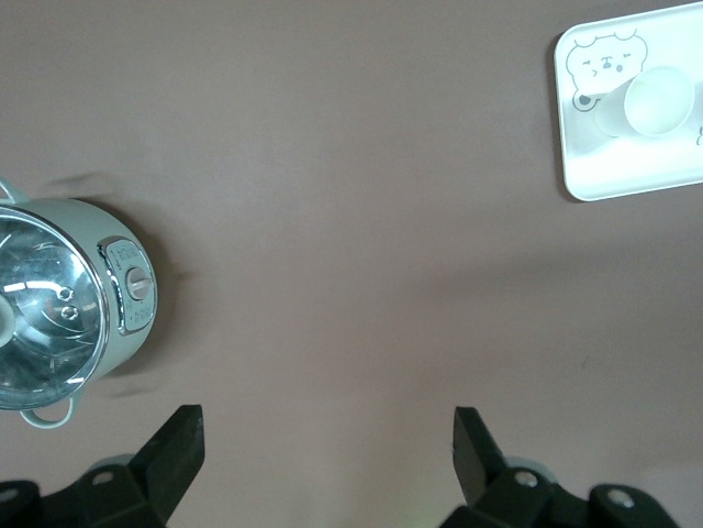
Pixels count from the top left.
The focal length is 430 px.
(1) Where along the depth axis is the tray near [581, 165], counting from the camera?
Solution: The tray near [581, 165] sits about 56.6cm away.
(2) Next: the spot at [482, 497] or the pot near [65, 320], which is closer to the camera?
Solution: The spot at [482, 497] is the nearer one.
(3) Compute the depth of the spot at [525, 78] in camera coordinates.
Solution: Its depth is about 55.2cm.
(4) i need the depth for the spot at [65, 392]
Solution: Somewhere near 51.2cm.
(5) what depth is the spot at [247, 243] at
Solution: It's 59.6cm away.
